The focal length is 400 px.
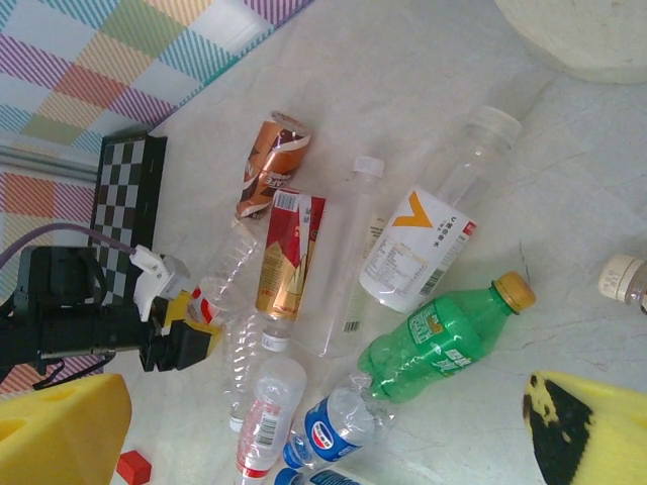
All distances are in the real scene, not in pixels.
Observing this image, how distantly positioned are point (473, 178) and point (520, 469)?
0.246 meters

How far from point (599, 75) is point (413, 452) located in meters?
0.361

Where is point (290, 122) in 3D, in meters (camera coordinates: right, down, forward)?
(-0.033, -0.142, 0.466)

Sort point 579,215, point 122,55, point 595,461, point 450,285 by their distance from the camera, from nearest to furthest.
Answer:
point 595,461
point 579,215
point 450,285
point 122,55

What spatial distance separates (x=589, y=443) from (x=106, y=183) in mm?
856

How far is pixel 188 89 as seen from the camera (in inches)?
27.48

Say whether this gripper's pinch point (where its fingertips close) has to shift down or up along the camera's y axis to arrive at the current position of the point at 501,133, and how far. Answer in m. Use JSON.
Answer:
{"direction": "up", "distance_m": 0.126}

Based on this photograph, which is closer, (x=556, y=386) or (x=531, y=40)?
(x=556, y=386)

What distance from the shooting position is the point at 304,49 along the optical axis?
0.524 metres

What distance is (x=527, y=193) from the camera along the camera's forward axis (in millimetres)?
339

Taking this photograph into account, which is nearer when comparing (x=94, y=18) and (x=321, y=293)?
(x=321, y=293)

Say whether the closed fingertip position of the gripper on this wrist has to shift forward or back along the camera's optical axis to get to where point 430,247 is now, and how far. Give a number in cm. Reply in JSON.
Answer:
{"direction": "forward", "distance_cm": 23.3}

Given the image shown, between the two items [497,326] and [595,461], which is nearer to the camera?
[595,461]

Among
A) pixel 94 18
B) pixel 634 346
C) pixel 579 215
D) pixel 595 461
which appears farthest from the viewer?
pixel 94 18

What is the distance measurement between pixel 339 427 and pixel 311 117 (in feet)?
1.180

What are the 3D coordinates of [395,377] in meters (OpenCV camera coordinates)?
(0.067, 0.115, 0.342)

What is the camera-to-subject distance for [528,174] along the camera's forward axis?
1.115 feet

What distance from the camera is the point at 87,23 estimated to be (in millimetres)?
538

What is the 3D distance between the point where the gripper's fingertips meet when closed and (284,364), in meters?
0.369

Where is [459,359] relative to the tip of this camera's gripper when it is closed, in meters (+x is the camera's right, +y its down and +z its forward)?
(0.109, 0.056, 0.218)

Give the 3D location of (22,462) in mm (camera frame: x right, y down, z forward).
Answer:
(-47, 35, 62)

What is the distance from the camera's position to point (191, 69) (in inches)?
25.64

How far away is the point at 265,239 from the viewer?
0.536 metres

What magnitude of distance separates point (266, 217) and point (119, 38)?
1.124 ft

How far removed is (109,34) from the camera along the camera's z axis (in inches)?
22.13

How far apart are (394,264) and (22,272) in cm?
36.6

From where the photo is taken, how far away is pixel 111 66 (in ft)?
2.039
